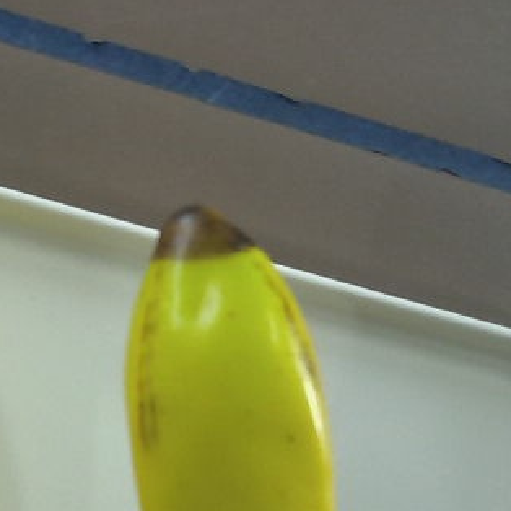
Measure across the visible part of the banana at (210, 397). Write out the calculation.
True span ≈ 3.4 cm
Opposite edges: (128, 405), (321, 388)
Span in the image = √((321 − 128)² + (405 − 388)²) = 194 px
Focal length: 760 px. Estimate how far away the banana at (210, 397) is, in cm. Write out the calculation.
Depth = focal length × true span / span in the image = 760 × 3.4 / 194 = 13.3 cm
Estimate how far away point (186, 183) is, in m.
0.227
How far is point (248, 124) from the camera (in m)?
0.232
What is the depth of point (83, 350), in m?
0.215
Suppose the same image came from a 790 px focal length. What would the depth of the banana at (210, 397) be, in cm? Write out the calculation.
Depth = focal length × true span / span in the image = 790 × 3.4 / 194 = 13.8 cm
